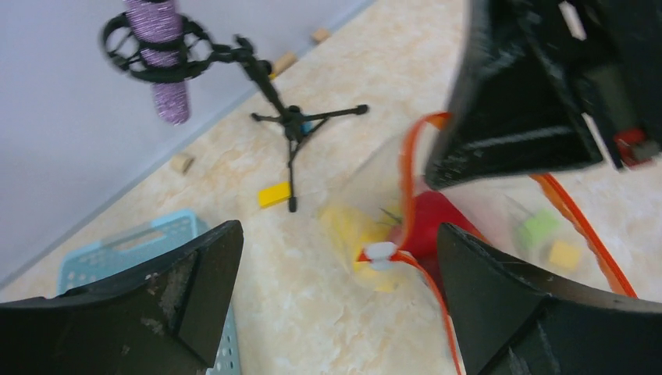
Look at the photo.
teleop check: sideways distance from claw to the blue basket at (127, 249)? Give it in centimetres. Relative to the jaws, the side-to-side position of the blue basket at (127, 249) is 29.2 centimetres to the left.
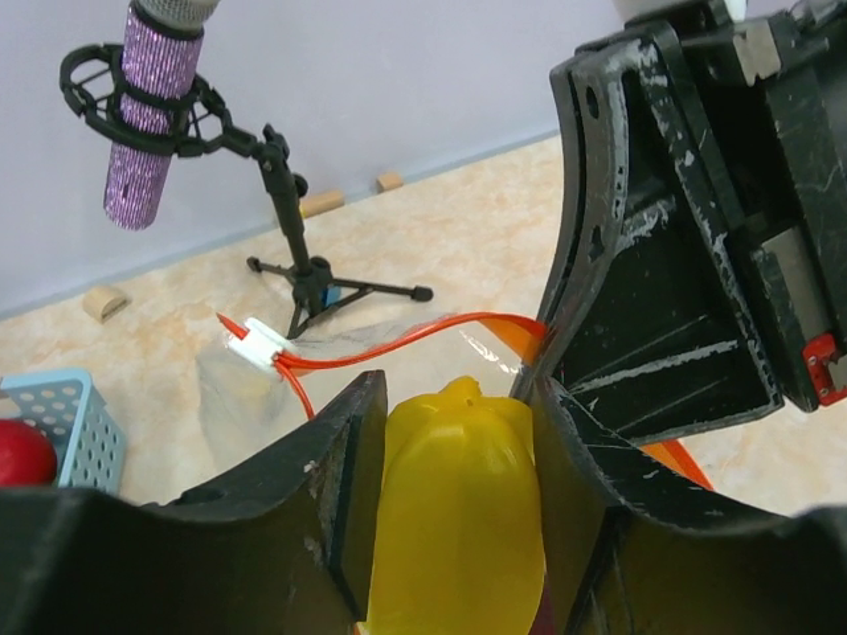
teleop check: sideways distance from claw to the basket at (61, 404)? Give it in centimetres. Relative to the jaws, the side-to-side position of the basket at (61, 404) is 30.4 centimetres to the left.
